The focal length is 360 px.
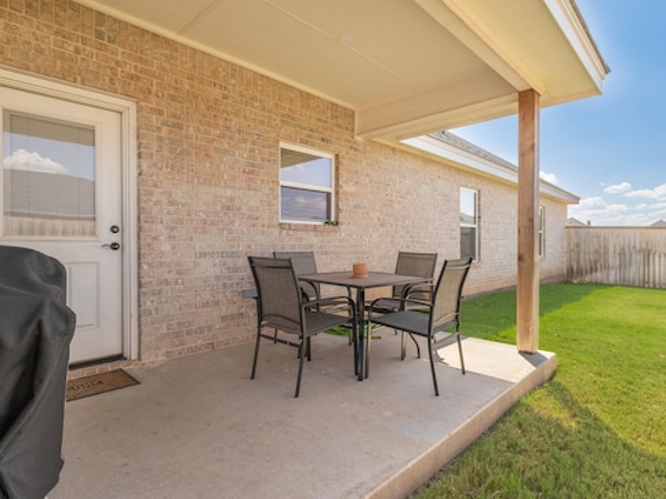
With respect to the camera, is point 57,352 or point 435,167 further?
point 435,167

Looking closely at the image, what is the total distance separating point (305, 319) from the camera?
291 cm

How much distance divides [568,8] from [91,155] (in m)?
4.15

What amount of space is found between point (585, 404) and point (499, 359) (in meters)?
0.79

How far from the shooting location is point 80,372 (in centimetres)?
316

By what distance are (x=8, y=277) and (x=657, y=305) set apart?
9.48 meters

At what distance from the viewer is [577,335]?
14.5ft

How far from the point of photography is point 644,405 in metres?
2.51

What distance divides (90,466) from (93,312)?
1.73 m

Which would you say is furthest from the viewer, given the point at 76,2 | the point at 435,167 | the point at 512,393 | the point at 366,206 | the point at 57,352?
the point at 435,167

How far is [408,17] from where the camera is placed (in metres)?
3.00

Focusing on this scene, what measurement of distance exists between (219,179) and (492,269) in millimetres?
7025

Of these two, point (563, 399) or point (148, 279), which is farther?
point (148, 279)

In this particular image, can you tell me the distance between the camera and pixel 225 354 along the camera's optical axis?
3.68 m

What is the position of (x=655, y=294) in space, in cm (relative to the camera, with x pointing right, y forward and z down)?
(821, 810, 115)

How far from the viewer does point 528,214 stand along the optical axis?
334 centimetres

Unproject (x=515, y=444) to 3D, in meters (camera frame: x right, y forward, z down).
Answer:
(1.14, 2.09, 1.22)

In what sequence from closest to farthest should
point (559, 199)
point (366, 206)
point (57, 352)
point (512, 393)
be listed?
1. point (57, 352)
2. point (512, 393)
3. point (366, 206)
4. point (559, 199)

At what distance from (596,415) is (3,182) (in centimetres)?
477

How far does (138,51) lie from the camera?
3412 mm

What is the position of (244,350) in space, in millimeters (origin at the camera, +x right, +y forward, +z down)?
(-884, 3800, 1055)

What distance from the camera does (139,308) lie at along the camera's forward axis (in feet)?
11.3

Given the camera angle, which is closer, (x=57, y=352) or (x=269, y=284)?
(x=57, y=352)
